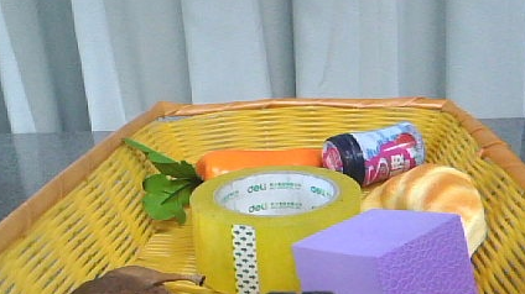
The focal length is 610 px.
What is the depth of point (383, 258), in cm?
24.9
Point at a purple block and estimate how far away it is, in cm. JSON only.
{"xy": [379, 255], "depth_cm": 24.9}
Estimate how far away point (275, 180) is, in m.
0.43
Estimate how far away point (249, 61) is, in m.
0.73
